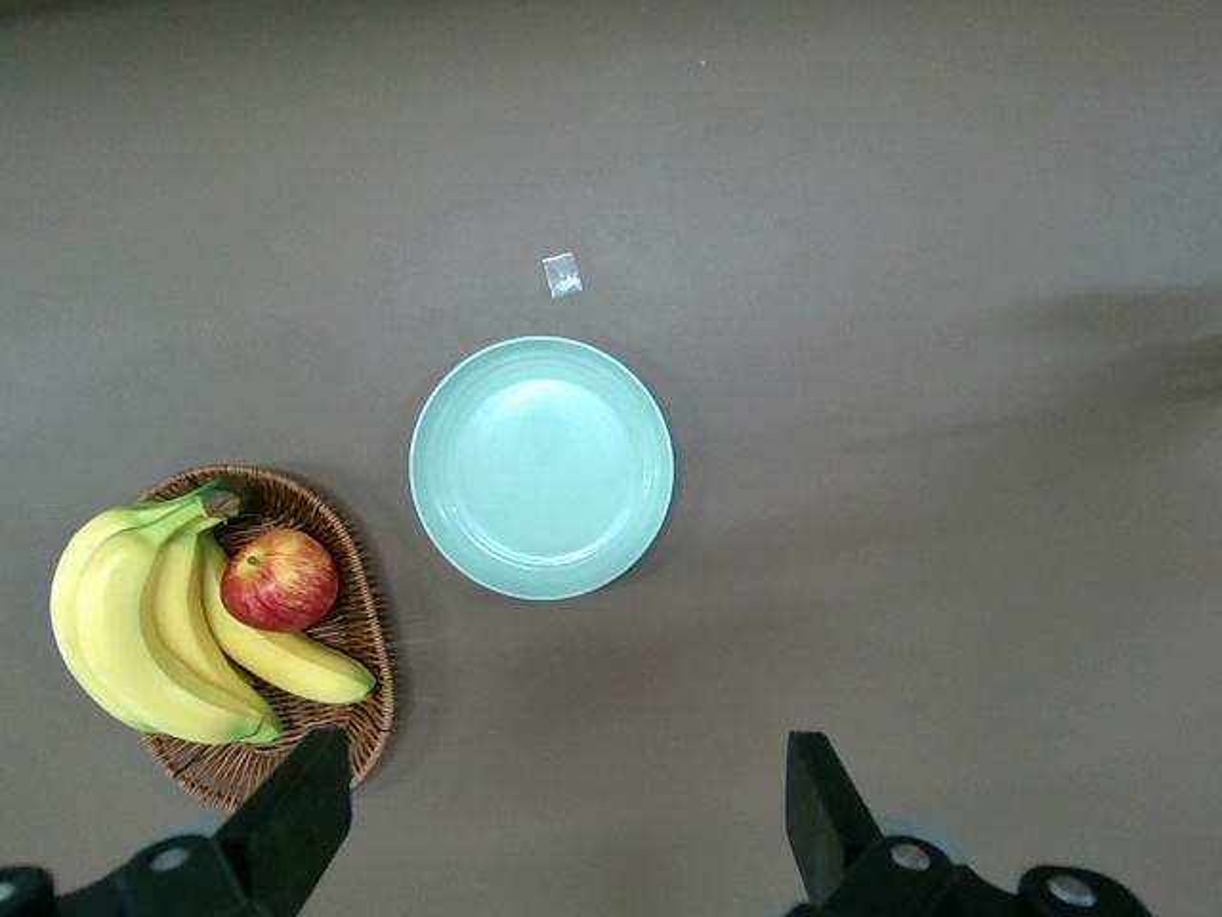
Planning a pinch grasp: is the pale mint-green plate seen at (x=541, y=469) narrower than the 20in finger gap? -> yes
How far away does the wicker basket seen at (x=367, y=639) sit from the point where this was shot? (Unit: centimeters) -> 56.7cm
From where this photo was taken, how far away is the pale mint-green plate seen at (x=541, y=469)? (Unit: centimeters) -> 57.0cm
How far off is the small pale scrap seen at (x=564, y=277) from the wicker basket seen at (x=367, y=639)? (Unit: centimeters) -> 31.5cm
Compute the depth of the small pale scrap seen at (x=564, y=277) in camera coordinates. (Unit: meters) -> 0.562m
